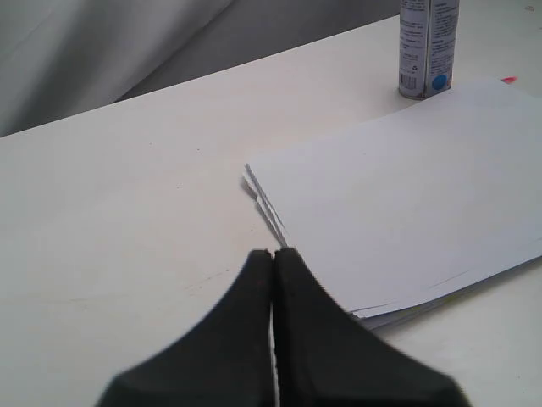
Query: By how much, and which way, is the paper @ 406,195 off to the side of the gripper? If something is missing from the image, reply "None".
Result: right: 0.118 m
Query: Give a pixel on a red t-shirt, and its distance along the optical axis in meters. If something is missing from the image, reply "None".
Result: None
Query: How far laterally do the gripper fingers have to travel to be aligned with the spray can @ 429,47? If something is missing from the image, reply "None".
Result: right: 0.175 m
